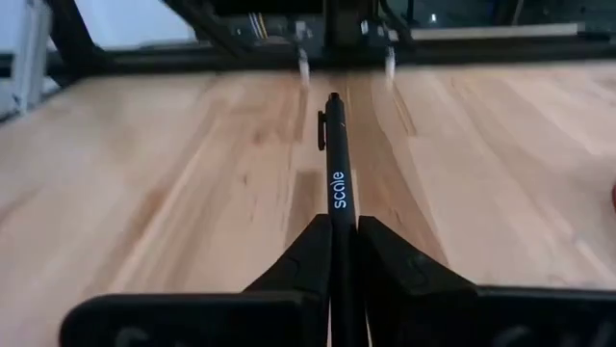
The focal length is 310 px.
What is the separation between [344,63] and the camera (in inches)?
15.65

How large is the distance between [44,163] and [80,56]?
9.00 inches

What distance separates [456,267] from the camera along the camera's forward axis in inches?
6.33

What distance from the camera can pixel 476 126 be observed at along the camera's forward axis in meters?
0.28

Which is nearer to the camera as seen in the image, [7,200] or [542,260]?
[542,260]

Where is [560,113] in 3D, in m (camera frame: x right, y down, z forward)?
(0.228, -0.055, 0.287)

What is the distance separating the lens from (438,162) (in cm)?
23.5

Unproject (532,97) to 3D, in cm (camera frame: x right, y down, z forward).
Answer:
(22.2, -7.6, 31.5)

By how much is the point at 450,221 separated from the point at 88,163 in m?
0.28

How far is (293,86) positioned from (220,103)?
86 mm

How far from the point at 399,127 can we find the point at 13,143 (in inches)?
14.08

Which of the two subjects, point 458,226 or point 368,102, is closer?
point 458,226

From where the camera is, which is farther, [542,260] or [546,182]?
[546,182]

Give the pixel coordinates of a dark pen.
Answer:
(336, 183)

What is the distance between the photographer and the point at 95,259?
176mm

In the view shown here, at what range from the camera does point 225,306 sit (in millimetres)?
35

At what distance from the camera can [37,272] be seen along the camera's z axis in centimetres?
17.0

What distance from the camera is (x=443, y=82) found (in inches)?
14.13
